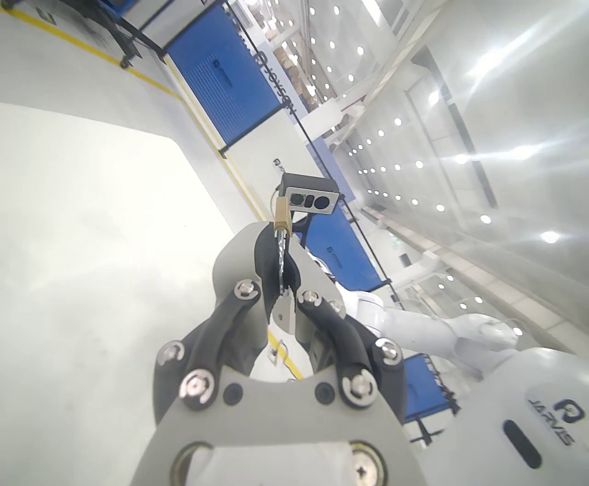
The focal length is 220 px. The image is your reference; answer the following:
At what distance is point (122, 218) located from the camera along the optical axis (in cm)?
37.9

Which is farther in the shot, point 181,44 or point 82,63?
point 181,44

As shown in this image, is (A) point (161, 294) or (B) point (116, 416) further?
(A) point (161, 294)

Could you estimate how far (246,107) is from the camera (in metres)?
2.87

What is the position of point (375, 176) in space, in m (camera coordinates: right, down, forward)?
(2.724, -2.002, 6.649)

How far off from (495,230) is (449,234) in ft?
4.36

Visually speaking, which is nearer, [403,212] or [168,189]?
[168,189]

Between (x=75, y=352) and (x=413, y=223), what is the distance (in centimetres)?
730.0

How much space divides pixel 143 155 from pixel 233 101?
2909 millimetres

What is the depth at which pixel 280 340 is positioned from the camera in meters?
2.01

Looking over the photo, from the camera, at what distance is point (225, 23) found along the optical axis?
8.498ft

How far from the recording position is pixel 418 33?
293.7cm

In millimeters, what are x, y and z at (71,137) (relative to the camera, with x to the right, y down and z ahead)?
(-370, -180, 351)

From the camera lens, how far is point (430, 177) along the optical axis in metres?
5.01

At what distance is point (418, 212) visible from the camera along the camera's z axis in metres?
6.12

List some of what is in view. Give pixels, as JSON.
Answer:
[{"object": "padlock", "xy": [281, 216]}]

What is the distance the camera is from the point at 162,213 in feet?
1.57

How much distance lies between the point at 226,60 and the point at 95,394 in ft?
11.75
